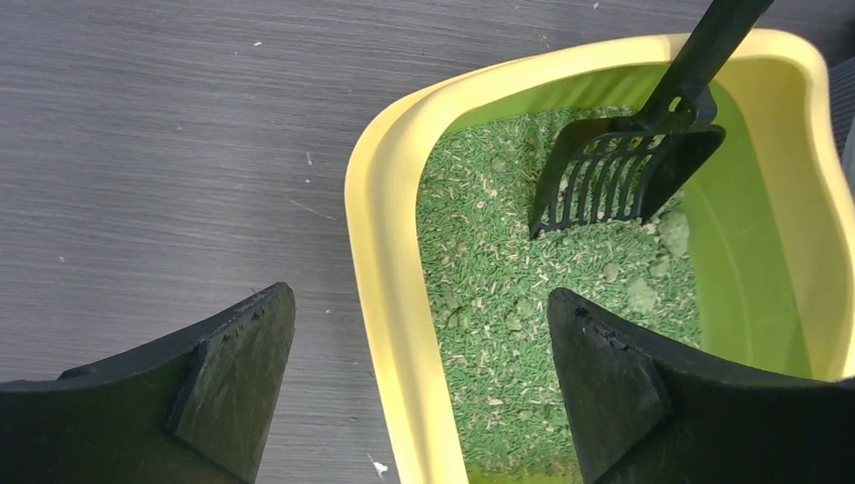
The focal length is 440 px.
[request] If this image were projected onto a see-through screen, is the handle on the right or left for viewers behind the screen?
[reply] left
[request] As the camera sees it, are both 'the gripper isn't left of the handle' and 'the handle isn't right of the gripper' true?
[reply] no
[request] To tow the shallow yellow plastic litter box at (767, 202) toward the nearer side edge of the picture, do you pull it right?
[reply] yes
